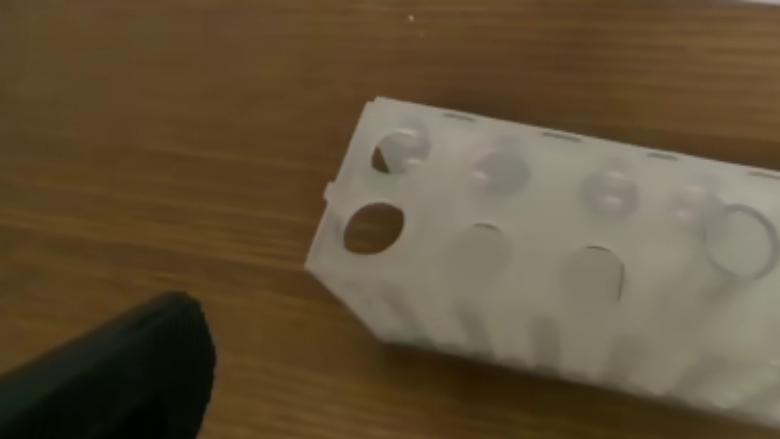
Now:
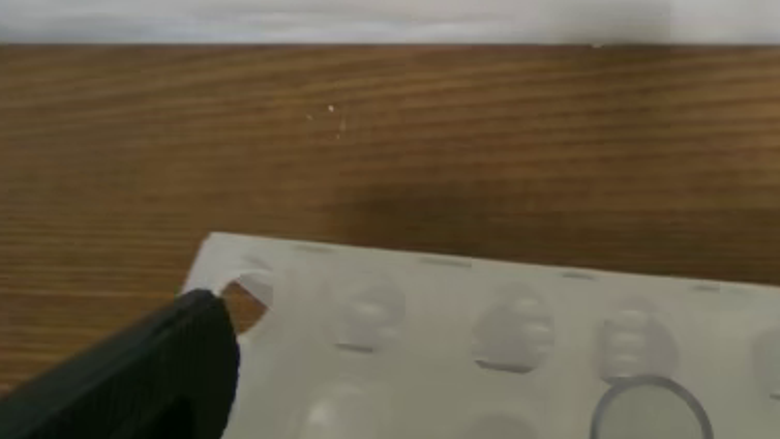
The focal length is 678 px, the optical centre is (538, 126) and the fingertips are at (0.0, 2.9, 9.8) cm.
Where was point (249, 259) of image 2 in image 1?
[407, 120]
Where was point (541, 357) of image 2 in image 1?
[626, 214]
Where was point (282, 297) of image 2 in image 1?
[434, 150]
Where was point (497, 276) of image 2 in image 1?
[600, 150]
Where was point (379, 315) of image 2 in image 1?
[508, 171]
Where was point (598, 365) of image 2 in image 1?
[670, 223]
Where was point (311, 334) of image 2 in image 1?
[456, 179]
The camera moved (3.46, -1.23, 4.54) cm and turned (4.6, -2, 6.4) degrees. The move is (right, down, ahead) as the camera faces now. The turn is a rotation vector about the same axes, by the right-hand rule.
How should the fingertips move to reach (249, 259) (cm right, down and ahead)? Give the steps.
Match in image 1: (407, 120)
Lens distortion: small
Corrected for the turn = (407, 120) rotated by (-4.6, 2, -6.4) degrees = (434, 188)
Shift in x = 434 - 249 = 185 px
Pixels from centre = 434 - 538 = -104 px
Depth = (focal length * move right - pixels from centre * move ahead) / shift = (678 * 3.46 - (-104) * 4.54) / 185 = (2345.88 - (-472.16)) / 185 = 2818.04 / 185 = 15.2 cm
Right of the camera = (x - centre x) * depth / focal length = (249 - 538) * 15.2 / 678 = -6.5 cm
Down from the camera = (y - centre y) * depth / focal length = (259 - 126) * 15.2 / 678 = 3.0 cm
From the fingertips = (right, down, depth) - fingertips = (-6.5, 3.0, 15.2) - (0.0, 2.9, 9.8) = (-6.5, 0.1, 5.4) cm
Between the fingers? no
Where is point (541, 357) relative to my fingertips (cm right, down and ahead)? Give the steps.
Match in image 1: (626, 214)
Lens distortion: small
Corrected for the turn = (626, 214) rotated by (-4.6, 2, -6.4) degrees = (664, 259)
Shift in x = 664 - 541 = 123 px
Pixels from centre = 664 - 538 = 126 px
Depth = (focal length * move right - pixels from centre * move ahead) / shift = (678 * 3.46 - 126 * 4.54) / 123 = (2345.88 - 572.04) / 123 = 1773.84 / 123 = 14.4 cm
Right of the camera = (x - centre x) * depth / focal length = (541 - 538) * 14.4 / 678 = 0.1 cm
Down from the camera = (y - centre y) * depth / focal length = (357 - 126) * 14.4 / 678 = 4.9 cm
From the fingertips = (right, down, depth) - fingertips = (0.1, 4.9, 14.4) - (0.0, 2.9, 9.8) = (0.1, 2.0, 4.6) cm
Between the fingers? no
